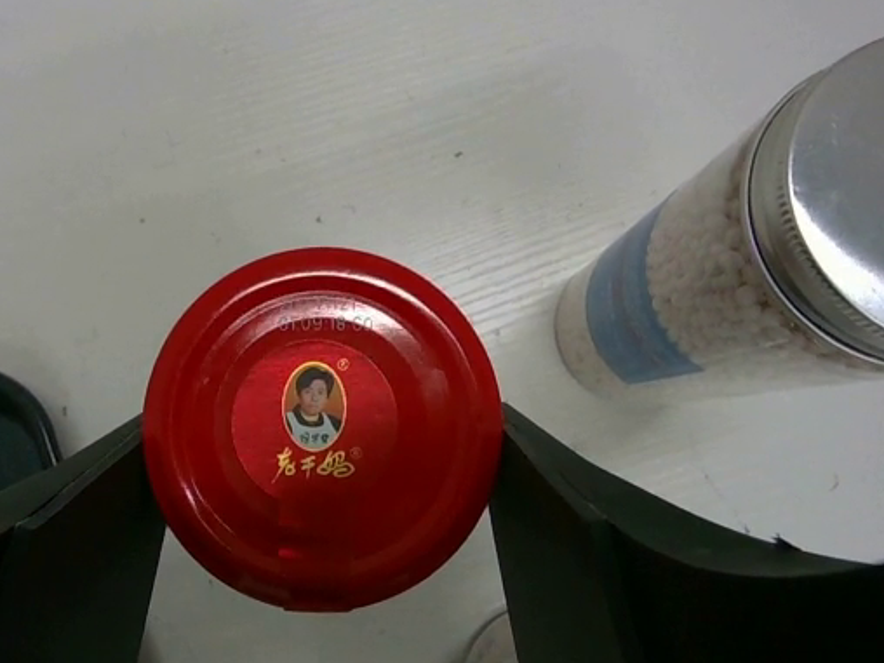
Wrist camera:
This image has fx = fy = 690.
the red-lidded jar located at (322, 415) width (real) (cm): 6.1
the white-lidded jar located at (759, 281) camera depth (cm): 12.9
